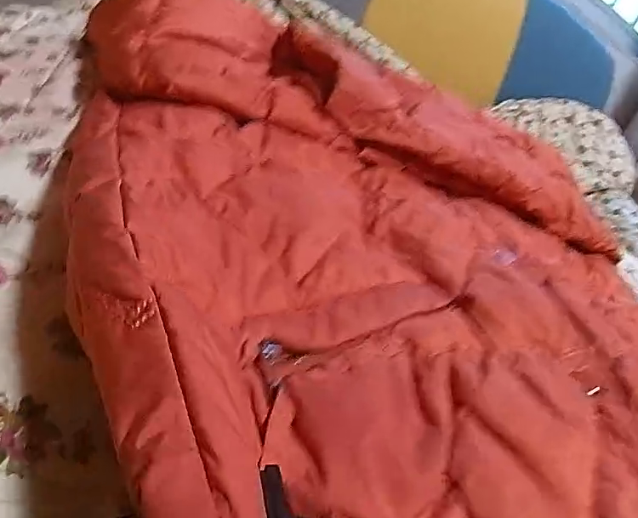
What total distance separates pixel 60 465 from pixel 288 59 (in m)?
0.33

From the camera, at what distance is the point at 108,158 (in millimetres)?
212

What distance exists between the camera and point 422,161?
0.37m

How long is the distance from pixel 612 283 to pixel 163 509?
45.8 cm

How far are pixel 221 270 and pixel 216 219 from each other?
3.5cm

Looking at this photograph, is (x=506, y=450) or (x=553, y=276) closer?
(x=506, y=450)

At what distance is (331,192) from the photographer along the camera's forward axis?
287 mm

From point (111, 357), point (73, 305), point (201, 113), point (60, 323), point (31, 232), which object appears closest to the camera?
point (111, 357)

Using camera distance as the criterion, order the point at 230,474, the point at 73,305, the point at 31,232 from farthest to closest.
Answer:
the point at 31,232 → the point at 73,305 → the point at 230,474

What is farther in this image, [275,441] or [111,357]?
[275,441]

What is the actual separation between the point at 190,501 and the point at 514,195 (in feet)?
1.26

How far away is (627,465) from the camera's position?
0.678ft

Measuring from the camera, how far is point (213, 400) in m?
0.11

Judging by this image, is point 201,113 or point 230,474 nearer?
point 230,474

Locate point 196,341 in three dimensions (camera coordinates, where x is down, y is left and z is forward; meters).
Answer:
(0.021, 0.031, 0.128)

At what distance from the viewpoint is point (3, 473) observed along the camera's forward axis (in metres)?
0.12

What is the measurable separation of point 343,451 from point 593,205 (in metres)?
1.34

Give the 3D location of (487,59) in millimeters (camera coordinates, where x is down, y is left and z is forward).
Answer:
(-490, -421, 1169)

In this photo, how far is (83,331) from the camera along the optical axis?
0.14 meters

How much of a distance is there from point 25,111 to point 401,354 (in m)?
0.26

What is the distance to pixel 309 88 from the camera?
353 mm

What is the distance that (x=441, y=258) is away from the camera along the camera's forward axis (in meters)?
0.28

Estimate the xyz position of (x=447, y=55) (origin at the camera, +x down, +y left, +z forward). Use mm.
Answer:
(-480, -315, 1143)
